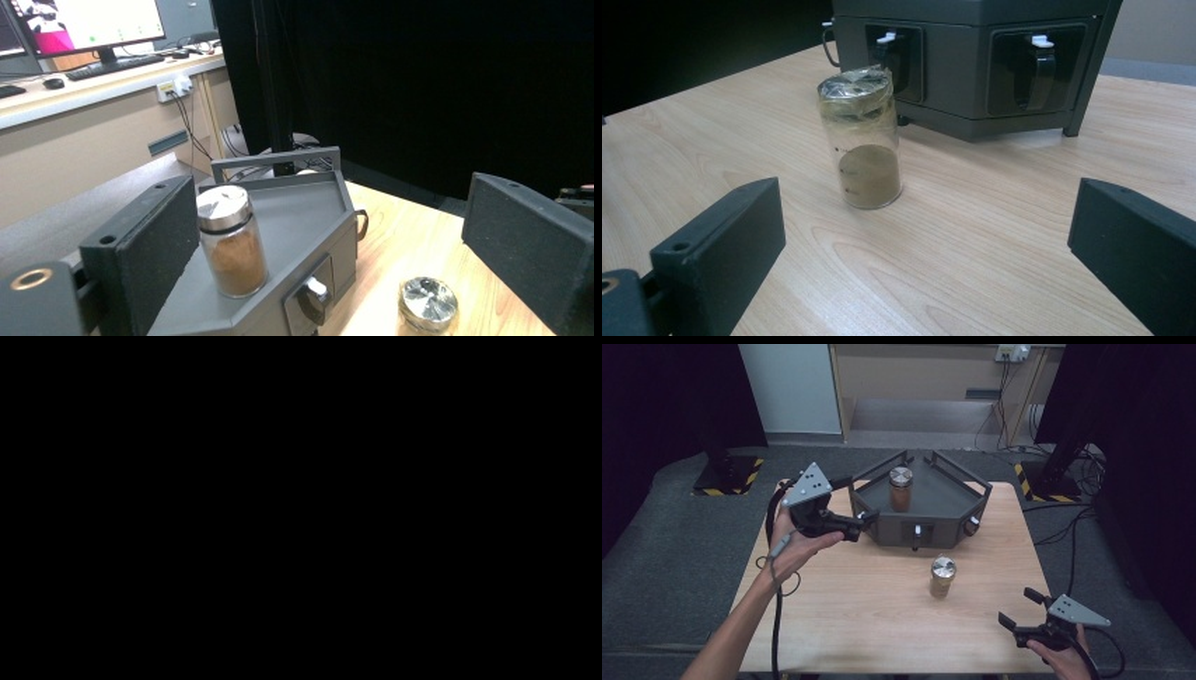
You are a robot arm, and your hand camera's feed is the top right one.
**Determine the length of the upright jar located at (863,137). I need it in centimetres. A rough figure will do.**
close to 11 centimetres

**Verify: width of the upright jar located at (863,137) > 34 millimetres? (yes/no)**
yes

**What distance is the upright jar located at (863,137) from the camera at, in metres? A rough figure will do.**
Depth: 0.22 metres.

